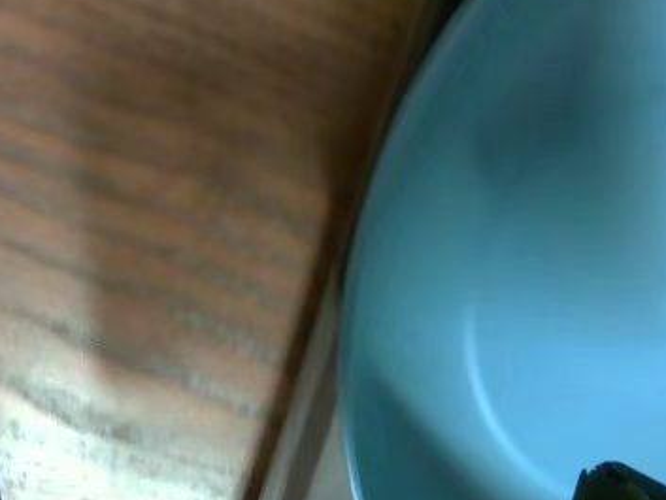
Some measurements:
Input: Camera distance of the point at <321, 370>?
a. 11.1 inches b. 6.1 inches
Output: b.
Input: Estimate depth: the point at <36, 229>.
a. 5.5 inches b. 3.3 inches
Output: a.
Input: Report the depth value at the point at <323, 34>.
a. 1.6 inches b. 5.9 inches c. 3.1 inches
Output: b.
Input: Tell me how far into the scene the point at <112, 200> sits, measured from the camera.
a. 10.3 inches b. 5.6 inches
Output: b.
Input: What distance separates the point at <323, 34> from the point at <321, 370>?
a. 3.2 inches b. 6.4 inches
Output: a.
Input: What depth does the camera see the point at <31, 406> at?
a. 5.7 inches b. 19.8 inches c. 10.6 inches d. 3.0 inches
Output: a.
